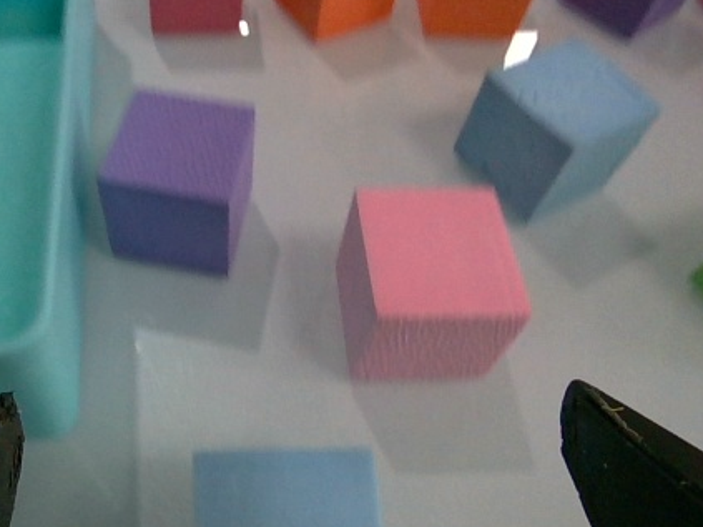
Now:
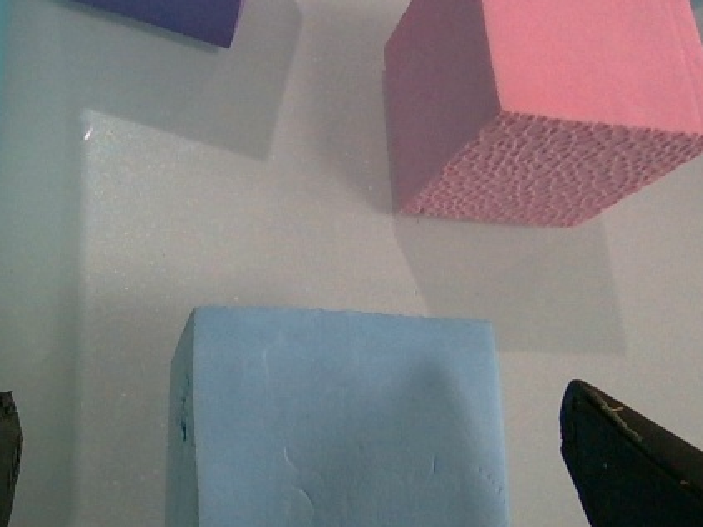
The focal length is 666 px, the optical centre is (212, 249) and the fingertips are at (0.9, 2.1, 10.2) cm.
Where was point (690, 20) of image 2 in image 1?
[505, 240]
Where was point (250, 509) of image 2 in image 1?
out of view
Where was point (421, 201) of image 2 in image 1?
[363, 372]
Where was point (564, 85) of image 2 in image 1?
[420, 295]
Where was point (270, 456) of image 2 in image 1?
out of view
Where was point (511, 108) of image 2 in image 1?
[384, 315]
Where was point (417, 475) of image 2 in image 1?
out of view
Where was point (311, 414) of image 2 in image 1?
[261, 512]
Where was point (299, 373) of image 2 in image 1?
[254, 489]
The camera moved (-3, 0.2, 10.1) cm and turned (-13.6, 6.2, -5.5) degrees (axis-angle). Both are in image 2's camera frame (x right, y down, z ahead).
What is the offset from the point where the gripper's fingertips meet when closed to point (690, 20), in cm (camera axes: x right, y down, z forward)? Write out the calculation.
Match in image 1: (505, 240)
Lens distortion: small
Corrected for the turn = (505, 240) rotated by (13.6, -6.2, 5.5) degrees = (436, 107)
Shift in x = 436 − 690 = -254 px
Pixels from centre = 436 − 212 = 224 px
Depth = (focal length × move right − pixels from centre × move ahead) / shift = (666 × (-3) − 224 × 10.1) / (-254) = (-1998 − 2262.4) / (-254) = -4260.4 / (-254) = 16.8 cm
Right of the camera = (x − centre x) × depth / focal length = (690 − 212) × 16.8 / 666 = 12.1 cm
Down from the camera = (y − centre y) × depth / focal length = (20 − 249) × 16.8 / 666 = -5.8 cm
From the fingertips = (right, down, depth) − fingertips = (12.1, -5.8, 16.8) − (0.9, 2.1, 10.2) = (11.2, -7.9, 6.6) cm
Would closing now pinch that exact spot? no
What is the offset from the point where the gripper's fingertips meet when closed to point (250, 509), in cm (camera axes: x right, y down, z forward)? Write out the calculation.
Match in image 1: out of view, so can't triangulate
Depth ≈ 10.9 cm
Right of the camera = (x − centre x) × depth / focal length = (250 − 212) × 10.9 / 666 = 0.6 cm
Down from the camera = (y − centre y) × depth / focal length = (509 − 249) × 10.9 / 666 = 4.3 cm
From the fingertips = (right, down, depth) − fingertips = (0.6, 4.3, 10.9) − (0.9, 2.1, 10.2) = (-0.3, 2.2, 0.7) cm
Would closing now pinch that exact spot? no
